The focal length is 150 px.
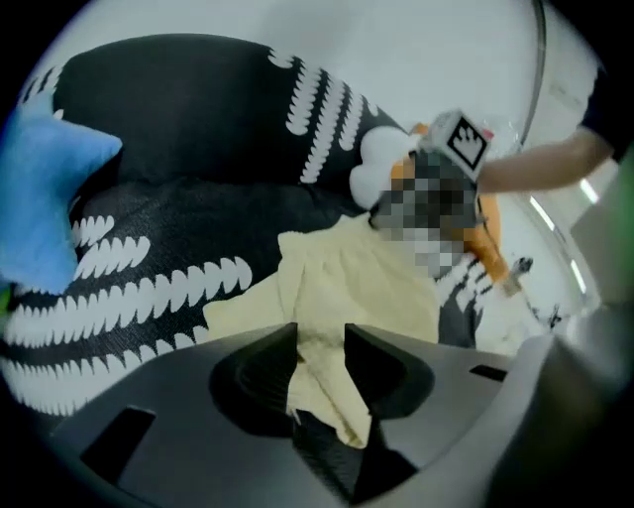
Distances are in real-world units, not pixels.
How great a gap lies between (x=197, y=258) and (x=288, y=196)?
204mm

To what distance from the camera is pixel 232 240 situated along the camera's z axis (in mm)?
179

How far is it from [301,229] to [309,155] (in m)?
0.190

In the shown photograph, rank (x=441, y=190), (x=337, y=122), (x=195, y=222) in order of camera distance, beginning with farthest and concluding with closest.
(x=337, y=122)
(x=195, y=222)
(x=441, y=190)

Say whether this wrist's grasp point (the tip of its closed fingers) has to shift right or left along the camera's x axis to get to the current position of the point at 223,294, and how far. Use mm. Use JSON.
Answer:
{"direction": "left", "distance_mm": 105}

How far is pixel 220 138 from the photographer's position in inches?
7.70

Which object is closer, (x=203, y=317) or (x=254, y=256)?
(x=203, y=317)

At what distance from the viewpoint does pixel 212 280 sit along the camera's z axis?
136mm

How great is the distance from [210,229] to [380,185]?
38.3 cm

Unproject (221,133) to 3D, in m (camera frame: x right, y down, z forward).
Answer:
(-0.170, -0.207, 0.191)

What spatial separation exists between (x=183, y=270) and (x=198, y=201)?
12.4 cm

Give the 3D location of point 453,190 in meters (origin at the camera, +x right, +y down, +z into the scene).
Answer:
(0.153, -0.071, 0.129)

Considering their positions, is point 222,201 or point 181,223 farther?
point 222,201

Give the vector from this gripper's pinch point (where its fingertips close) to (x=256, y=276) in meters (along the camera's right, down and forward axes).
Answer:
(-0.081, -0.026, 0.055)

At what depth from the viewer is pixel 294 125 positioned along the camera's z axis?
0.244 m

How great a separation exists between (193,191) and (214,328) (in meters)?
0.220

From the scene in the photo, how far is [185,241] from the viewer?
0.145m

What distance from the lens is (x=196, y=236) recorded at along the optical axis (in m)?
0.157

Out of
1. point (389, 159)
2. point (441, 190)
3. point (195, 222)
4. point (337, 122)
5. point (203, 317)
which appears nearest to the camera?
point (203, 317)

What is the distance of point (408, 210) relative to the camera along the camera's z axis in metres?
0.167

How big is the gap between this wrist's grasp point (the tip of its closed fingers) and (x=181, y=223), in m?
0.216

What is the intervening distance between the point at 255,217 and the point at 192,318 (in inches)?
6.49

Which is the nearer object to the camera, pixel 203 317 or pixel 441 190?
pixel 203 317

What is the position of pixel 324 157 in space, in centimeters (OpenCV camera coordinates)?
(1.2, -22.7, 32.1)

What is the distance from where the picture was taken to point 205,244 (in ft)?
0.515

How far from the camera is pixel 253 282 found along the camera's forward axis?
6.24 inches
